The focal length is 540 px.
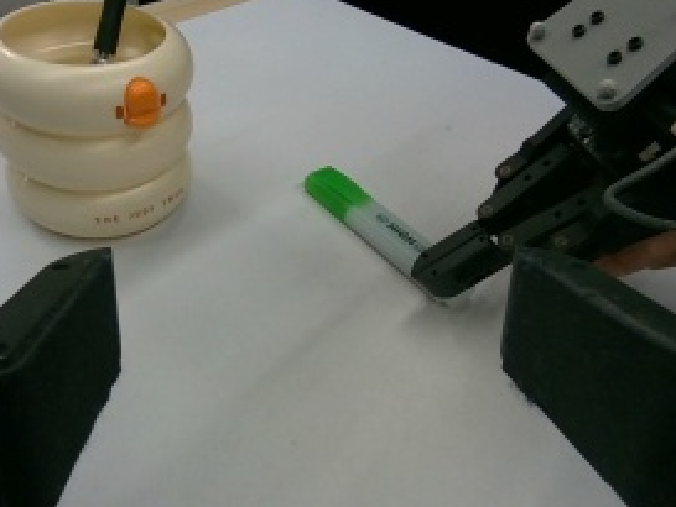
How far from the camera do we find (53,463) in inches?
2.73

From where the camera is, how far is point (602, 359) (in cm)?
8.2

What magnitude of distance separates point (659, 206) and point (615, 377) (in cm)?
16.9

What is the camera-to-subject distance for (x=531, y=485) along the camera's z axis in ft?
0.76

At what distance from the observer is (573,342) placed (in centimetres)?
8.7

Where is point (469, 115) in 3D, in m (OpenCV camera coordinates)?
(0.108, -0.116, 0.463)

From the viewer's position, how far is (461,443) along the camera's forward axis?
0.783ft

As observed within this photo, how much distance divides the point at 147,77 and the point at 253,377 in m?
0.14

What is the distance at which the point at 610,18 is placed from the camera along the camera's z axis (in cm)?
20.7

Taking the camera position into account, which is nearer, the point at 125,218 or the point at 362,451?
the point at 362,451

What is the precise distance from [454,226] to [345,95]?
0.17 meters

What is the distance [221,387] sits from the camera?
0.23m

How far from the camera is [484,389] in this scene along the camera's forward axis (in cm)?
26.2

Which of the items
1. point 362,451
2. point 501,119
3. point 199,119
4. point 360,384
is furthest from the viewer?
point 501,119

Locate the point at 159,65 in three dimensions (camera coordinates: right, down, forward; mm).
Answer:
(-82, -86, 236)

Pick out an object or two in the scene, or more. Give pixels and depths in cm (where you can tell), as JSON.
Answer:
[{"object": "highlighter", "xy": [370, 226], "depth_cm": 31.1}, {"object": "cream ring-stacked pen holder", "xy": [82, 129]}]

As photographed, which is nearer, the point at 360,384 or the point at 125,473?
the point at 125,473

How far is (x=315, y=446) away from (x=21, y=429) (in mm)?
173
